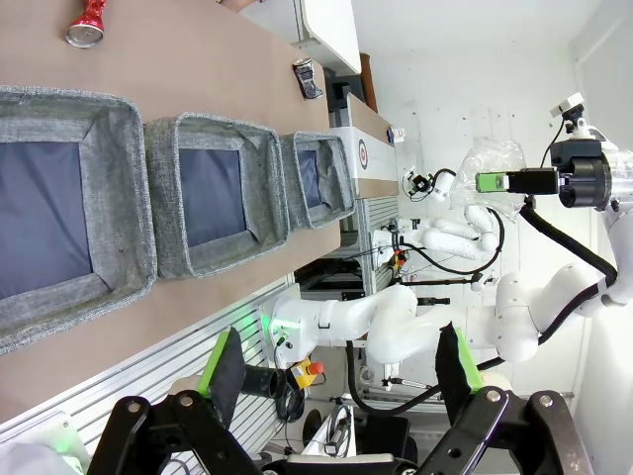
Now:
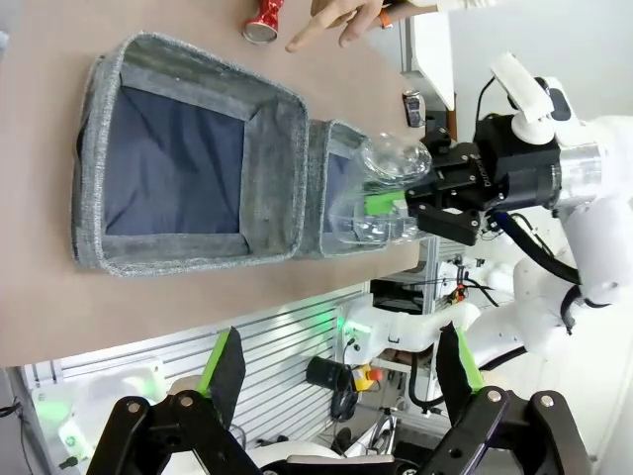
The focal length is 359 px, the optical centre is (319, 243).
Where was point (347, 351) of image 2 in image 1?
[280, 351]
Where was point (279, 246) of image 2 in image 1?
[137, 280]
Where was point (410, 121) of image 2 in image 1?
[305, 92]
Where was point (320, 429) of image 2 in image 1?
[271, 435]
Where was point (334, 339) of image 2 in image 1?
[262, 342]
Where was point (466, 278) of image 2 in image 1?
[401, 243]
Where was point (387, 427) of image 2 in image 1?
[342, 416]
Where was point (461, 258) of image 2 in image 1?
[396, 222]
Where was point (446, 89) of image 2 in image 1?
[350, 52]
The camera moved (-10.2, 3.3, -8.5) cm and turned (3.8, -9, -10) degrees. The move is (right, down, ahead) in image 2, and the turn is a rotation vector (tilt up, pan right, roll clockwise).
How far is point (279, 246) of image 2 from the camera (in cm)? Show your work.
Match in image 1: (137, 280)
Lens distortion: too large to triangulate
Estimated depth ≈ 49.2 cm
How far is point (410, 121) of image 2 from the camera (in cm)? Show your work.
Match in image 1: (305, 92)
Lens distortion: too large to triangulate
Estimated depth ≈ 104.1 cm
